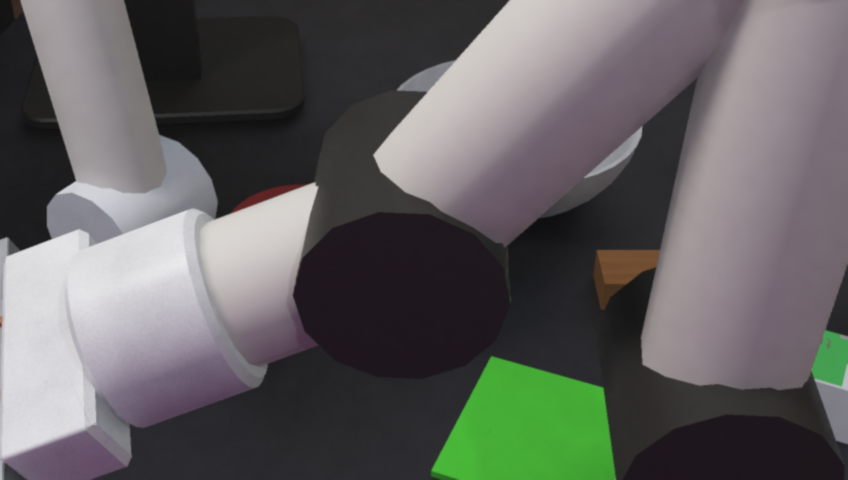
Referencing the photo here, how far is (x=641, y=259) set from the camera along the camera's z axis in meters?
0.741

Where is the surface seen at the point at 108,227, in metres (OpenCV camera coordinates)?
(-0.159, -0.006, 0.583)

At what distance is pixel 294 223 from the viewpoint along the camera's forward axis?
41.0cm

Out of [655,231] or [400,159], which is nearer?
[400,159]

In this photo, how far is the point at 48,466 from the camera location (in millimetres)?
411

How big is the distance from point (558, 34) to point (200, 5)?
0.797 metres

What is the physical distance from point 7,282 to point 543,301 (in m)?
0.373

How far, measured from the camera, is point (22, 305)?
443mm

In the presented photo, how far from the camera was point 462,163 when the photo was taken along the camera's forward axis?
368 millimetres

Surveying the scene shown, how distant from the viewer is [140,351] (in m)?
0.404

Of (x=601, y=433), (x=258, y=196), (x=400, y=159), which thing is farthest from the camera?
(x=258, y=196)

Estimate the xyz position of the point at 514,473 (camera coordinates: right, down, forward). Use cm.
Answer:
(4.8, 12.4, 61.5)

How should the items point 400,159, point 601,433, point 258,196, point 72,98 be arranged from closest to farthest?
point 400,159
point 72,98
point 601,433
point 258,196

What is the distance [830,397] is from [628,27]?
0.380 m

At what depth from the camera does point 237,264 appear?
1.341 feet

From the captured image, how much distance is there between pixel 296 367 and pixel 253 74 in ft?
1.132

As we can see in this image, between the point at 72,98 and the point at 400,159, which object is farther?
the point at 72,98

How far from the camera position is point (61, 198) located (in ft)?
1.940

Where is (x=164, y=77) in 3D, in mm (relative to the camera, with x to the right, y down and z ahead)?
(-209, -131, 934)

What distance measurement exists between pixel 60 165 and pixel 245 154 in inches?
5.30

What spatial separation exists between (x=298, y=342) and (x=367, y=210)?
6.8 centimetres

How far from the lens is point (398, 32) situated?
103.8 centimetres

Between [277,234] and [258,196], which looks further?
[258,196]
